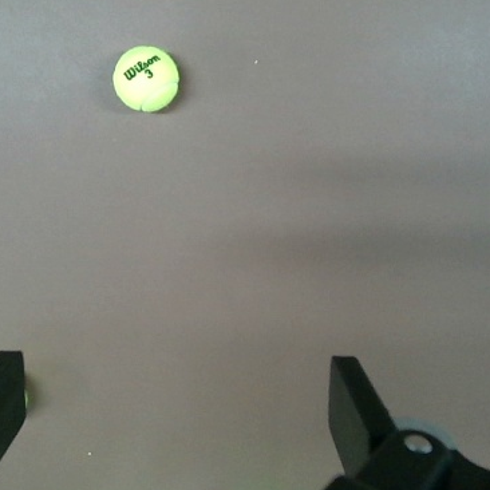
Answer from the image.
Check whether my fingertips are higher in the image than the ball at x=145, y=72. no
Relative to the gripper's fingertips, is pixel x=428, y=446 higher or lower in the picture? lower
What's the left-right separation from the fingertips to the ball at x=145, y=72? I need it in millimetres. 56 millimetres left
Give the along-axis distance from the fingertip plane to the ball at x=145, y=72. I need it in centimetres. 37.6 centimetres
